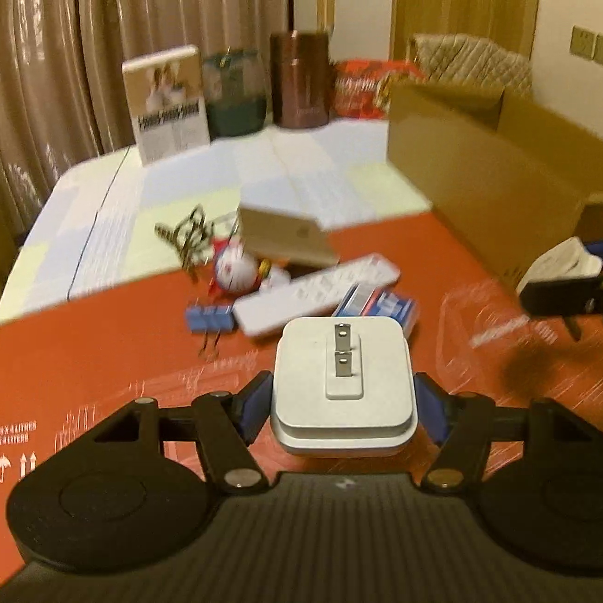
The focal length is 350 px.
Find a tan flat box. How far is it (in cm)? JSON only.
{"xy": [285, 234], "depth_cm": 31.5}
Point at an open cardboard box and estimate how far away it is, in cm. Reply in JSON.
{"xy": [516, 186], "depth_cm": 25.5}
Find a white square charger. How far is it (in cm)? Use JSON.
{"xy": [343, 381], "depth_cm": 13.1}
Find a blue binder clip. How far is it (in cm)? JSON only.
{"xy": [210, 318], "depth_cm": 26.7}
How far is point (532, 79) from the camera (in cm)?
80.4
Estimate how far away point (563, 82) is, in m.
0.71
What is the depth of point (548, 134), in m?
0.41
